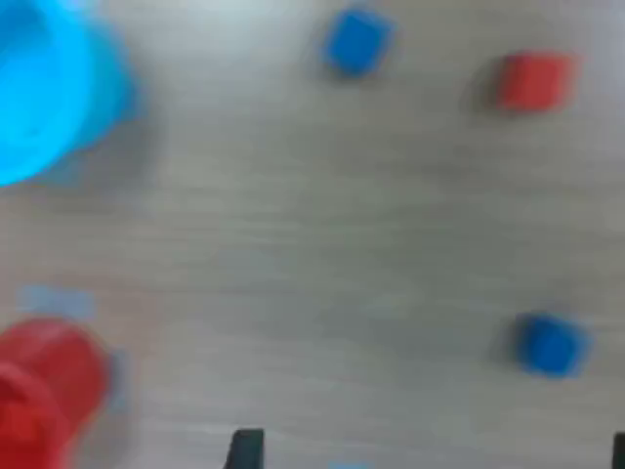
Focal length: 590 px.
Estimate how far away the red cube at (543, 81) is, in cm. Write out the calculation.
Real size ≈ 3.7 cm
Opposite edges: (503, 81), (571, 81)
Size in the image = 571 - 503 = 68 px
Depth = focal length × real size / size in the image = 590 × 3.7 / 68 = 32.1 cm
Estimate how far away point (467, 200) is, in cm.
34.0
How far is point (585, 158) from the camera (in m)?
0.330
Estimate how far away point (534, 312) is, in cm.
35.6
